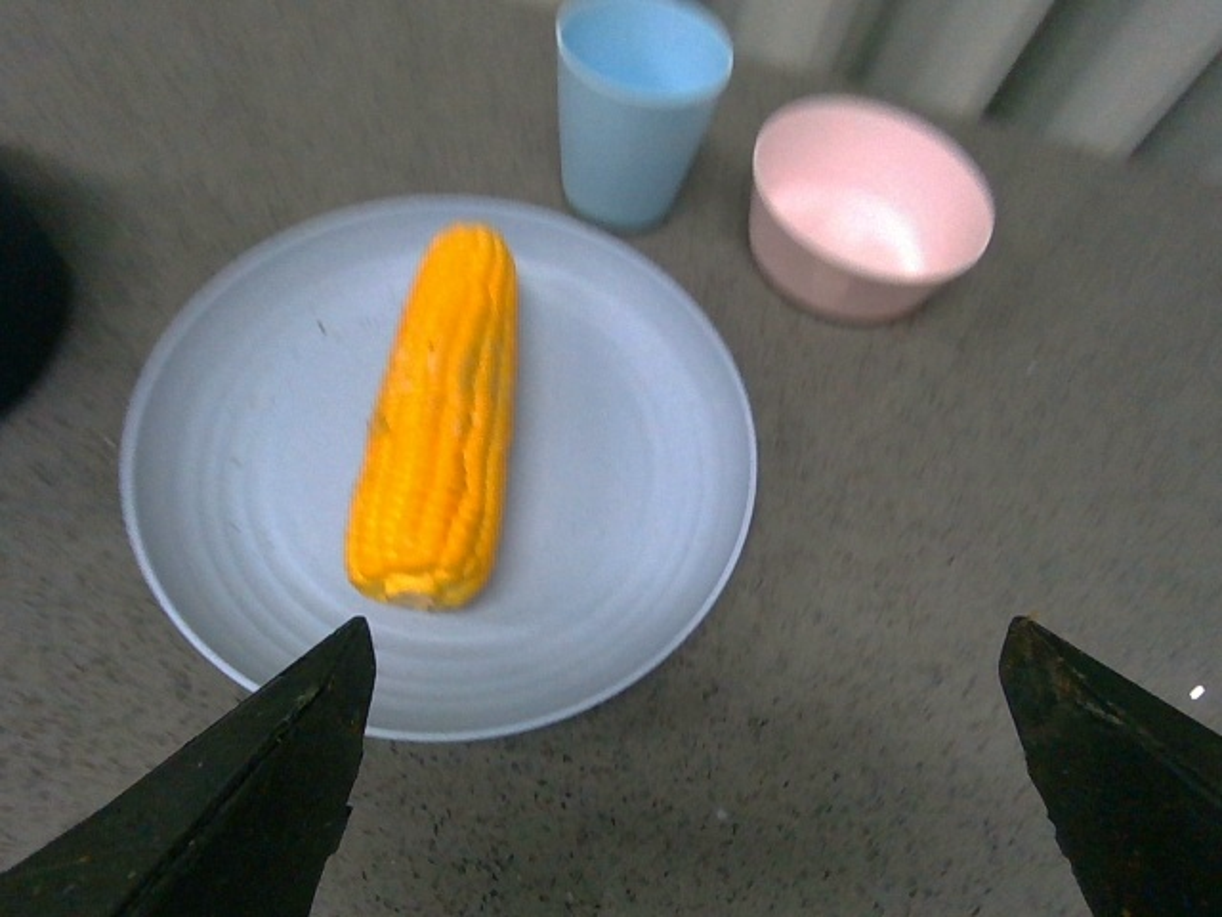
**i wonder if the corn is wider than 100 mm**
no

